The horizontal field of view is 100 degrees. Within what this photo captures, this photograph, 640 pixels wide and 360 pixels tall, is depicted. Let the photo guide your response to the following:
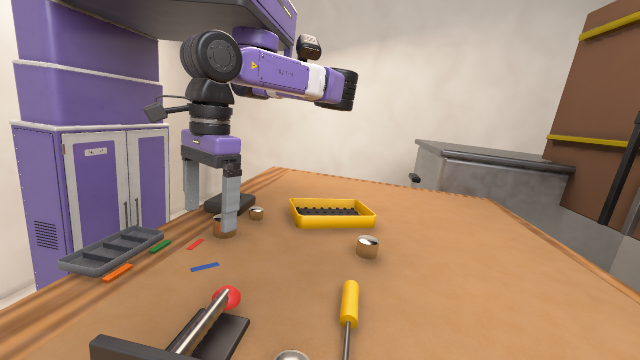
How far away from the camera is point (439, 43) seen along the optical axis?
239.3 centimetres

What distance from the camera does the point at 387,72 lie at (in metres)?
2.511

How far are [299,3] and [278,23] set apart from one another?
197.3 centimetres

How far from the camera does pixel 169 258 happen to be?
0.521 m

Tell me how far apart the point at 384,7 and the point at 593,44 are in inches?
62.59

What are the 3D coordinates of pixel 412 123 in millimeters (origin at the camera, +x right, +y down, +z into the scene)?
(886, -541, 2575)

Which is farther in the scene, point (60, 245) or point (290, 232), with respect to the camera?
point (60, 245)

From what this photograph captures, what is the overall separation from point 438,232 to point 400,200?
0.982ft

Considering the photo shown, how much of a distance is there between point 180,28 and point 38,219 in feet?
2.648

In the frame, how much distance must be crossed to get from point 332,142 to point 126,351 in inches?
101.13

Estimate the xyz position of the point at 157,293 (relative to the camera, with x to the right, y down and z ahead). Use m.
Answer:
(-0.258, 0.180, 0.426)

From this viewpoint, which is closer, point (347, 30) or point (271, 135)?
point (347, 30)

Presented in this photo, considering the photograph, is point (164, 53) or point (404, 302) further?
point (164, 53)

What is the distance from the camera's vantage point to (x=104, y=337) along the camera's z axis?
252 mm

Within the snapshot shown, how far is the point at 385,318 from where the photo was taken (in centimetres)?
43.2

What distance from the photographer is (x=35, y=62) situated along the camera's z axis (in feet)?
2.589

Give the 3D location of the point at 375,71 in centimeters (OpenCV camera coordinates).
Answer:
(52.1, -101.9, 252.6)

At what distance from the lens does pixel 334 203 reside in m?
0.895

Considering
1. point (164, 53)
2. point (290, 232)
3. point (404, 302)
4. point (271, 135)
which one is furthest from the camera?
point (271, 135)

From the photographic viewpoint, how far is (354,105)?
2.623 meters

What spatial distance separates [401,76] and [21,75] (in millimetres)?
2454

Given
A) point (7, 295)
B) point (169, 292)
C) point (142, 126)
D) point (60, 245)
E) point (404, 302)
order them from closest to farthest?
1. point (169, 292)
2. point (404, 302)
3. point (60, 245)
4. point (142, 126)
5. point (7, 295)

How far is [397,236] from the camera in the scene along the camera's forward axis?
750 mm
